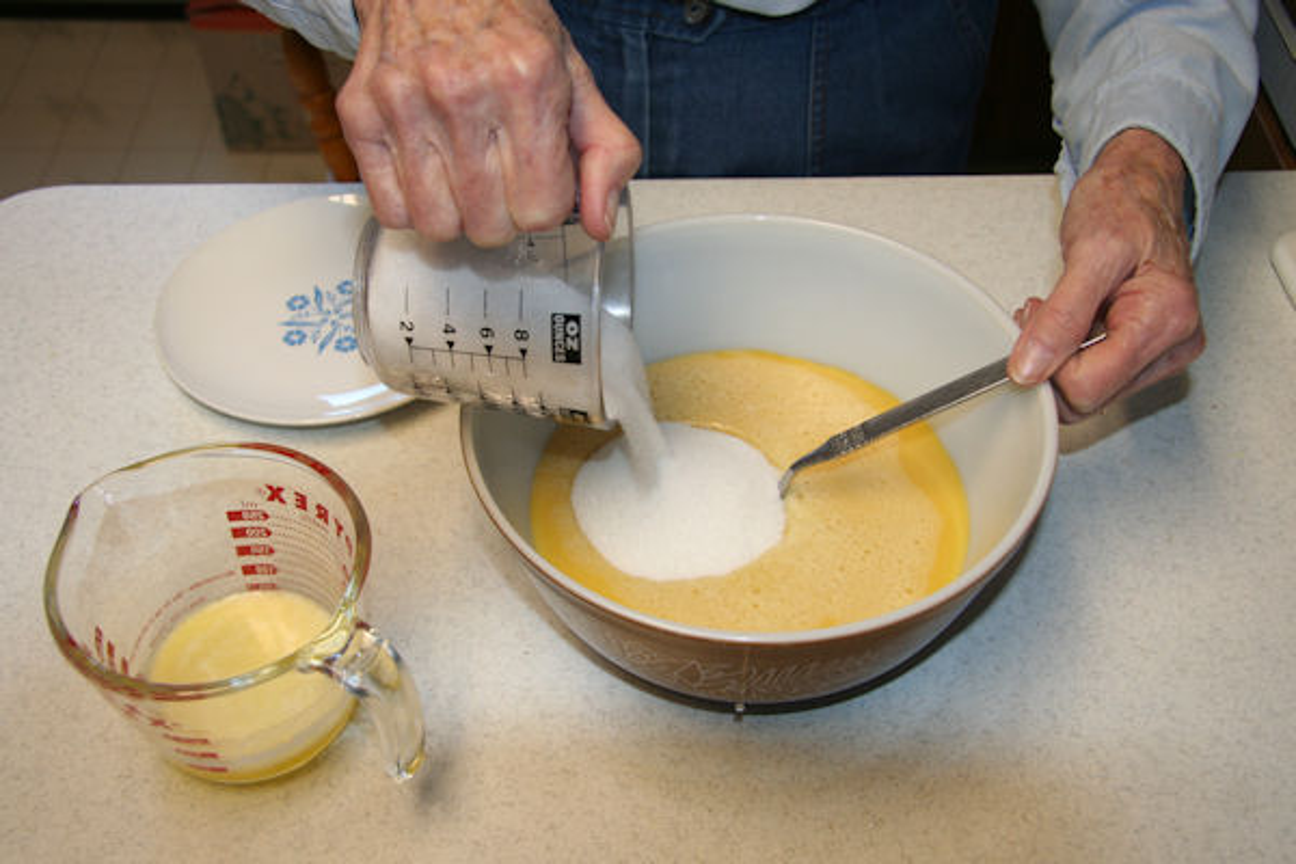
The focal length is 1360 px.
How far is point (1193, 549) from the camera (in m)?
0.641
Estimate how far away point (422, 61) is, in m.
0.533
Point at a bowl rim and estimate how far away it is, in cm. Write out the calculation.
Location: (815, 633)
Edge pixels: (508, 538), (1057, 422)
Span in the image = sqrt((1057 - 508)^2 + (538 - 422)^2) = 561 px
Actual span ≈ 21.6 cm
Depth = focal length * actual span / span in the image = 1360 * 21.6 / 561 = 52.4 cm
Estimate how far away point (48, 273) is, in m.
0.793
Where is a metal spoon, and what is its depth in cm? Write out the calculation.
Location: (908, 415)
Edge pixels: (778, 480), (1102, 333)
Span in the image = sqrt((1102 - 778)^2 + (480 - 333)^2) = 356 px
Actual span ≈ 16.1 cm
Depth = focal length * actual span / span in the image = 1360 * 16.1 / 356 = 61.5 cm
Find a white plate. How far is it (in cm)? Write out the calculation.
Location: (273, 318)
Edge pixels: (266, 422), (284, 206)
Span in the image = sqrt((284 - 266)^2 + (422 - 206)^2) = 217 px
Actual span ≈ 12.1 cm
Depth = focal length * actual span / span in the image = 1360 * 12.1 / 217 = 75.8 cm
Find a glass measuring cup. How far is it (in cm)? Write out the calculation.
Location: (227, 612)
Edge pixels: (85, 491), (417, 763)
Span in the image = sqrt((417 - 85)^2 + (763 - 491)^2) = 429 px
Actual span ≈ 18.2 cm
Depth = focal length * actual span / span in the image = 1360 * 18.2 / 429 = 57.7 cm
